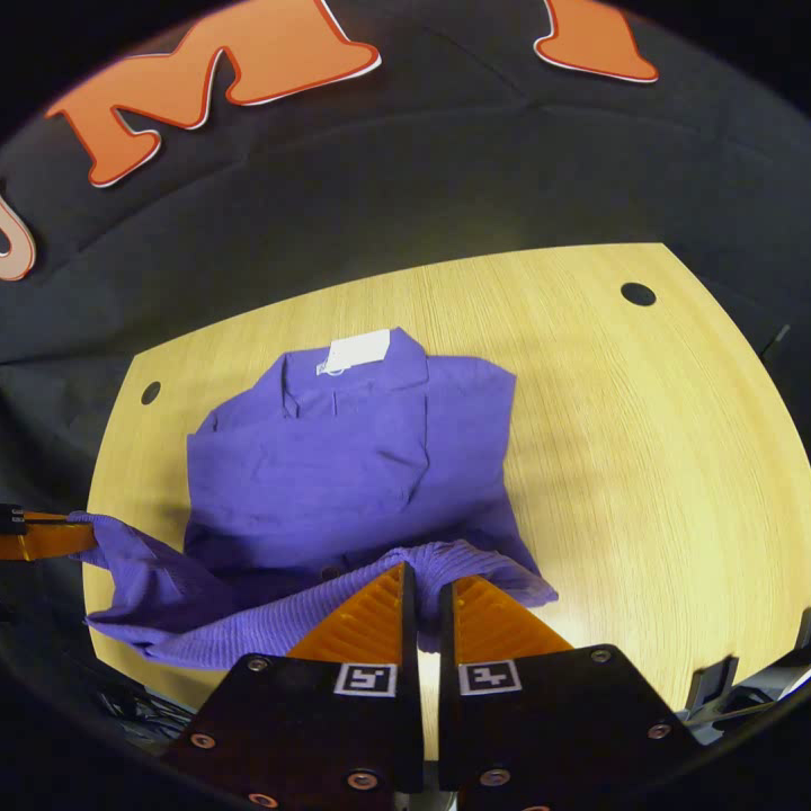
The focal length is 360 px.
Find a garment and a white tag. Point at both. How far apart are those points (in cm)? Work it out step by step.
Garment: at (345, 465), depth ≈ 37.1 cm
White tag: at (354, 350), depth ≈ 46.4 cm
Gap in the image plane ≈ 15.7 cm
Depth gap = 46.4 − 37.1 = 9.3 cm
Straight-line distance = √(gap in the image plane² + depth gap²) = √(15.7² + 9.3²) = 18.2 cm
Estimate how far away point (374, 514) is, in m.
0.33
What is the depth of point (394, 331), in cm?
46.1
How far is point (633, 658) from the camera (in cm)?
21.2
